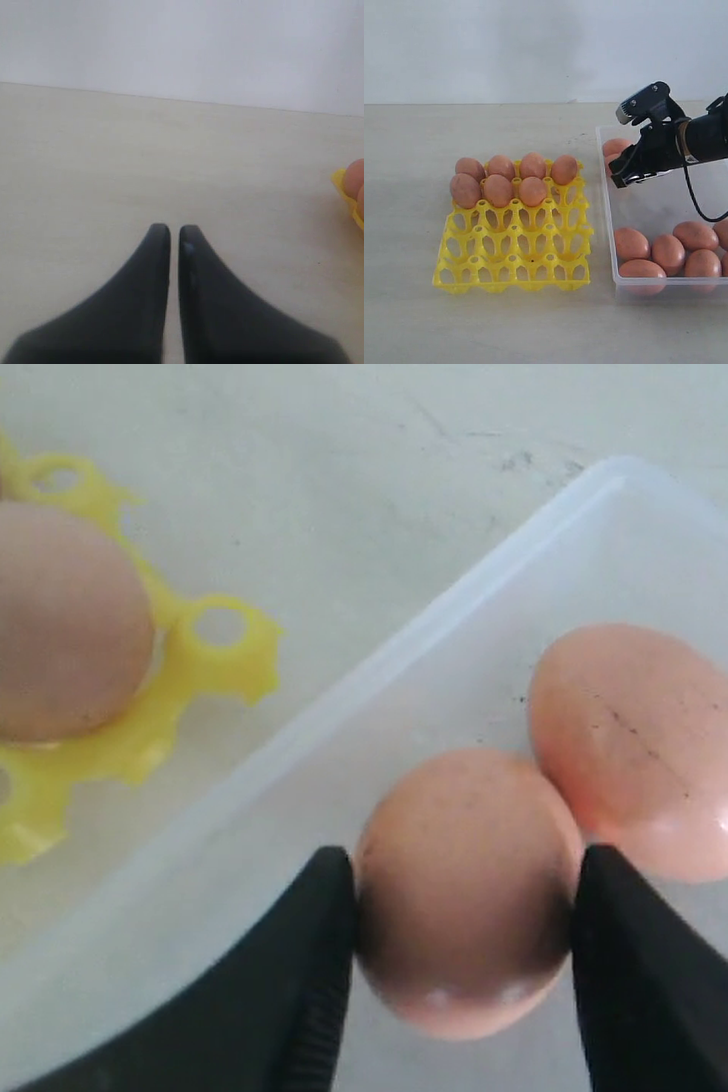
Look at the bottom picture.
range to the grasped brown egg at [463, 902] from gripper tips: 0.017 m
